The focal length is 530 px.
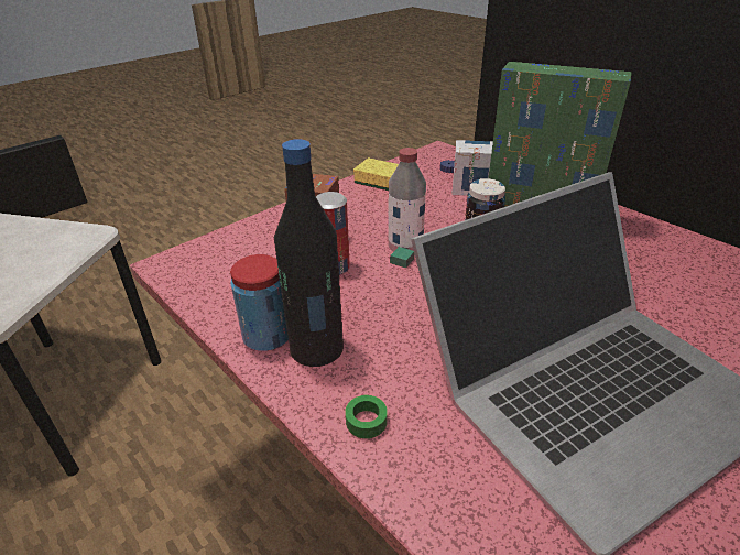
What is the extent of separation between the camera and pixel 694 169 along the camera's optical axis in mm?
1097

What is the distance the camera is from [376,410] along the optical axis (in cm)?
64.8

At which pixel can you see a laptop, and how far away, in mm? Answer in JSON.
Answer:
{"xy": [580, 366], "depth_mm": 695}

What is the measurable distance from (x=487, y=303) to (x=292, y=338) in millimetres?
259

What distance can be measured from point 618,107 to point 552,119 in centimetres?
10.1

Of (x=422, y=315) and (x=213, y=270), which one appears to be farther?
(x=213, y=270)

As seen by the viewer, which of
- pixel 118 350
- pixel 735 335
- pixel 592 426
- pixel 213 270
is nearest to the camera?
pixel 592 426

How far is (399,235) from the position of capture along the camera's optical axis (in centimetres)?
91.7

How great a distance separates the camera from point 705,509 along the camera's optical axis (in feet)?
1.794

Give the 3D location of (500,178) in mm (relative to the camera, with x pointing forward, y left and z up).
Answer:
(983, -242, 183)

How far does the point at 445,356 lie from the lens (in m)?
0.644

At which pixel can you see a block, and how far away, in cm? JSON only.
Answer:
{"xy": [402, 257], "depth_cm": 90.1}

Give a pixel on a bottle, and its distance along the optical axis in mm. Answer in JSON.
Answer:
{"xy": [406, 200], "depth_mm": 875}

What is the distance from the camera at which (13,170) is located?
217.2 cm

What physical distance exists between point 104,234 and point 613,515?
1.245 metres

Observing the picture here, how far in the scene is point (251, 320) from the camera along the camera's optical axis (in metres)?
0.707

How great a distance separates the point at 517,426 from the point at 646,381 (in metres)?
0.192

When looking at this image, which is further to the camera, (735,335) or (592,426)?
(735,335)

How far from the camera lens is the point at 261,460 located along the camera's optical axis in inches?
51.64

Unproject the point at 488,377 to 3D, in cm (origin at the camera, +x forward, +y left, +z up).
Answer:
(67.4, -15.1, -12.7)
